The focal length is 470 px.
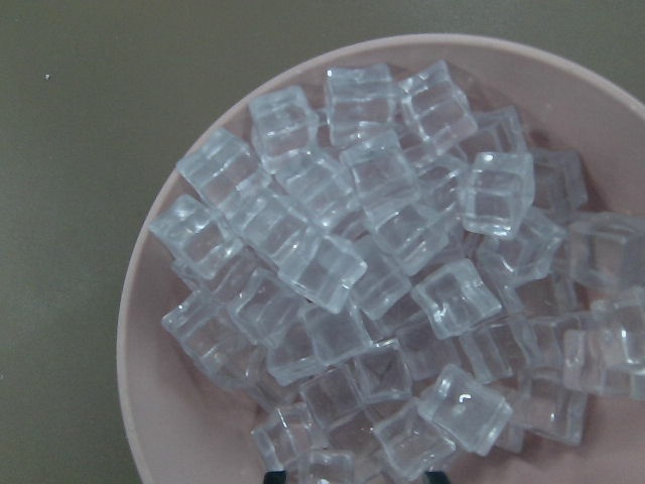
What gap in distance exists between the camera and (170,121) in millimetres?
299

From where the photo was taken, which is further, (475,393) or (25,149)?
(25,149)

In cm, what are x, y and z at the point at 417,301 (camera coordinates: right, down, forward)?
(3.8, 2.3, 18.7)

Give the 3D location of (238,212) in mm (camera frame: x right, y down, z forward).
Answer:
(-32, -12, 178)

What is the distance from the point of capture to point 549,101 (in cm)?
16.6

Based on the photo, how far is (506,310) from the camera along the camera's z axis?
0.608 feet

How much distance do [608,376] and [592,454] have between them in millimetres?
39

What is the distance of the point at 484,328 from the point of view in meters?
0.187

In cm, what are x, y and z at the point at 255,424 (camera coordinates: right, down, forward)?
(-3.0, 8.1, 21.1)

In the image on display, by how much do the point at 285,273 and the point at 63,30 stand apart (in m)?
0.283

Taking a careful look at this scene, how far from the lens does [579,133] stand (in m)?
0.169

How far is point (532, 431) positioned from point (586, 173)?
0.108 meters

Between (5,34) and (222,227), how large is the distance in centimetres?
29.8

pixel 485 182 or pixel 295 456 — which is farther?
pixel 295 456

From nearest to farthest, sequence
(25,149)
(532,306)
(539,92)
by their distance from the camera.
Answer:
(539,92) → (532,306) → (25,149)

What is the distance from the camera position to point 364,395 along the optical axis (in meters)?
0.196

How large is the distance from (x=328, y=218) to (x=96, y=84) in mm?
232

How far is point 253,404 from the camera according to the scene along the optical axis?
0.696 feet

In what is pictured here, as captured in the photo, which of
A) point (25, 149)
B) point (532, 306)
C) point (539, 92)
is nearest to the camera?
point (539, 92)

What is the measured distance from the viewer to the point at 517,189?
169 mm

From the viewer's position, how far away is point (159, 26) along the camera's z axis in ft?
1.029

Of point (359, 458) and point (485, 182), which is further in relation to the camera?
point (359, 458)

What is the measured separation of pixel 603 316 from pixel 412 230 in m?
0.078
